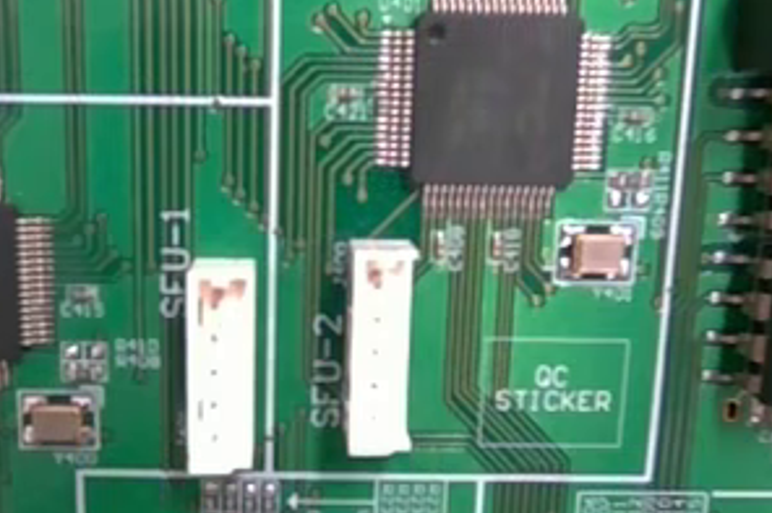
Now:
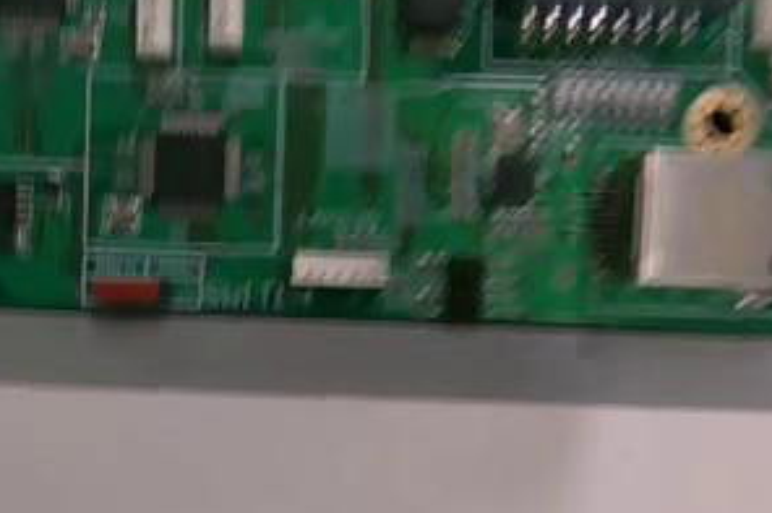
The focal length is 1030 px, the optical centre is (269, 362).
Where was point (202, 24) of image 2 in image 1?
[316, 373]
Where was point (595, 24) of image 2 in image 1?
out of view
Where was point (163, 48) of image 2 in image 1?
[236, 426]
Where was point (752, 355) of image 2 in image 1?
out of view
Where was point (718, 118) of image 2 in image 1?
out of view
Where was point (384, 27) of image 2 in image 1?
[698, 372]
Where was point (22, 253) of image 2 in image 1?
out of view
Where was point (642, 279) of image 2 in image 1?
out of view
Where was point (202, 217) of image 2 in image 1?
out of view
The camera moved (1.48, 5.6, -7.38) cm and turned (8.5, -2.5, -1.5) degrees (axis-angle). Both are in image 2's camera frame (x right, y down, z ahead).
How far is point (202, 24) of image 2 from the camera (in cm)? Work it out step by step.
Match in image 1: (316, 373)
Lens distortion: small
Without the rotation = (316, 373) rotated by (-8.5, 2.5, 1.5) degrees = (360, 529)
Shift in y = 529 − 24 = 505 px
Pixels from centre = 529 − 362 = 167 px
Depth = (focal length × move down − pixels from centre × move ahead) ÷ shift = (1030 × 5.6 − 167 × (-7.38)) ÷ 505 = (5768 − (-1232.46)) ÷ 505 = 7000.46 ÷ 505 = 13.9 cm
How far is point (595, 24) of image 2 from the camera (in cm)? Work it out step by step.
Match in image 1: out of view, so can't triangulate
Depth ≈ 13.4 cm
